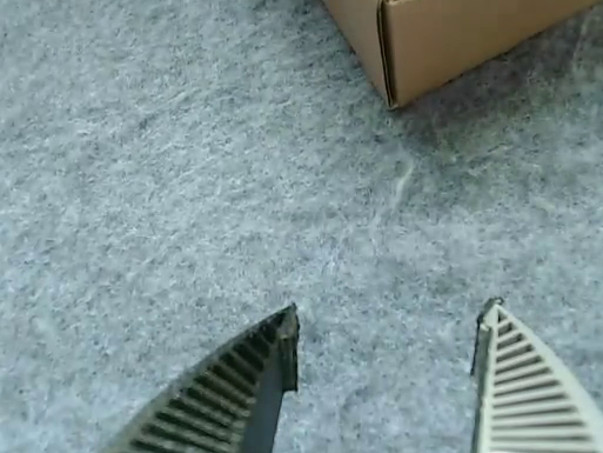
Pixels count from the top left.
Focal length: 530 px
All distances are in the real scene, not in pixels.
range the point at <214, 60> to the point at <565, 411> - 159 mm
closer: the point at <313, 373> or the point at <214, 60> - The point at <313, 373>
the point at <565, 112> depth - 156 mm
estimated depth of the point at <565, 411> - 87 mm
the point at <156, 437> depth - 88 mm
